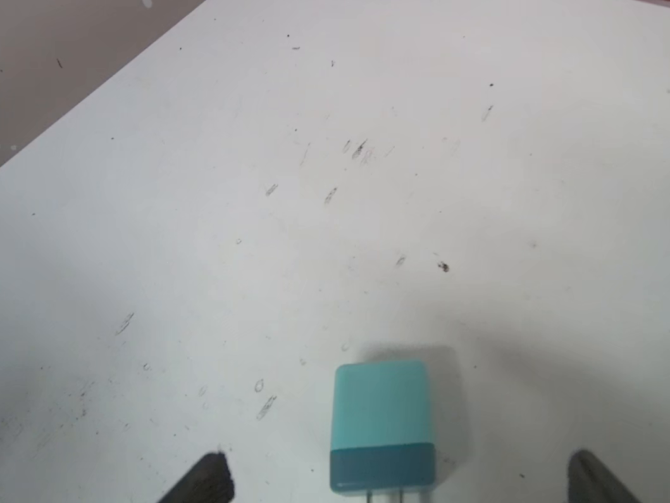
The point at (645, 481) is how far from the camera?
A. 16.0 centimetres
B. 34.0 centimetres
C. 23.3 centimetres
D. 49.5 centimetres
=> A.
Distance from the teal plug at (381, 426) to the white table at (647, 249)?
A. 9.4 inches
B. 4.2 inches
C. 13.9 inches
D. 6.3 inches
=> D.
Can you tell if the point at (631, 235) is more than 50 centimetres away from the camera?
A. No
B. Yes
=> A.
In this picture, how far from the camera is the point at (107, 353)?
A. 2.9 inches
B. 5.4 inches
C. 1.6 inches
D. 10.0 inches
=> D.
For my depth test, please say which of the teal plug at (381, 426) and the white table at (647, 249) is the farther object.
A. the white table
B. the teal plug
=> A.
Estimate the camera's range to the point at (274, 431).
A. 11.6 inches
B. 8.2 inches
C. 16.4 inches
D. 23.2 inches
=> B.
